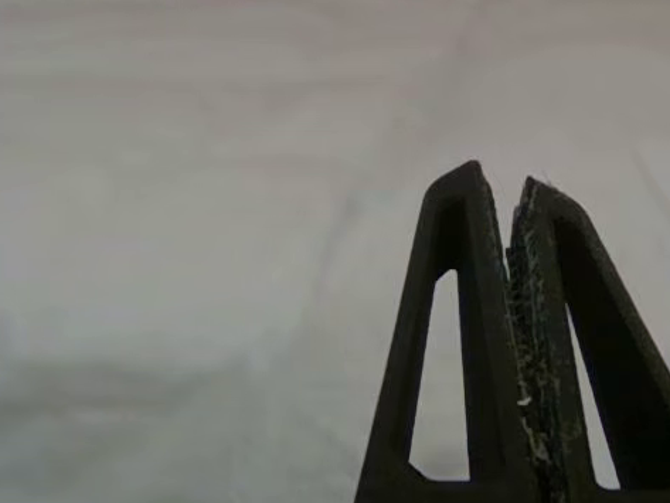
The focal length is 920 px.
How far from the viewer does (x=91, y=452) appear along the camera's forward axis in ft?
1.91

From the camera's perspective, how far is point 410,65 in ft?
3.54

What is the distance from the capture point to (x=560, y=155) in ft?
1.85

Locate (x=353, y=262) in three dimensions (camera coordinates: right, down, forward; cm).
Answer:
(1.2, 0.6, 51.7)

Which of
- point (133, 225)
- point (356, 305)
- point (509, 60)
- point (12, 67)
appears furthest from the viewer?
point (12, 67)

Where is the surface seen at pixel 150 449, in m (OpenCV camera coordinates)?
(-0.110, 0.121, 0.571)

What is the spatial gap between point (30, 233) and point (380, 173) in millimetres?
254

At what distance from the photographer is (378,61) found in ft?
3.62

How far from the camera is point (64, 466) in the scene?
23.05 inches

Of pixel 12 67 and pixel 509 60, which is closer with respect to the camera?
pixel 509 60

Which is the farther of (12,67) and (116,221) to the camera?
(12,67)

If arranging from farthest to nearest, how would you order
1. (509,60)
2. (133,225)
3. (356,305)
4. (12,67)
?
(12,67), (509,60), (133,225), (356,305)

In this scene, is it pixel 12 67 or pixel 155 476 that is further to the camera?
pixel 12 67

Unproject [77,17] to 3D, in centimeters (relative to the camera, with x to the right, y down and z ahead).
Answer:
(-39.0, -35.8, 144.4)

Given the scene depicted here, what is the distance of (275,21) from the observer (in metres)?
1.36

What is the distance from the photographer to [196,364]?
56.8 cm

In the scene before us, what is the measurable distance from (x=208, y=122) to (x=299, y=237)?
0.979 feet

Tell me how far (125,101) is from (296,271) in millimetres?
448

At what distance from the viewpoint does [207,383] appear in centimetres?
56.4

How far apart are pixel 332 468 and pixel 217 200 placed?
277 millimetres

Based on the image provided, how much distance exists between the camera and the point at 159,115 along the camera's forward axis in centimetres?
91.1

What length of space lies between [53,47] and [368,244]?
0.85 m

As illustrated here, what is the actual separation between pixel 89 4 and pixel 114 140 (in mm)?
814
